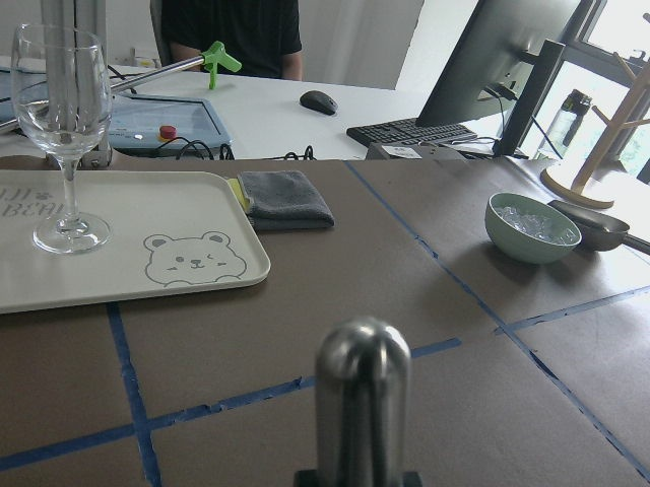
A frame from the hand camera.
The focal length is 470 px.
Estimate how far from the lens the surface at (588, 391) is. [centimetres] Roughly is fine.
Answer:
49 cm
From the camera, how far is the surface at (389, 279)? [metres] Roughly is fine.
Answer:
0.56 m
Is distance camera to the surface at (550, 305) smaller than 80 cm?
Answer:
yes
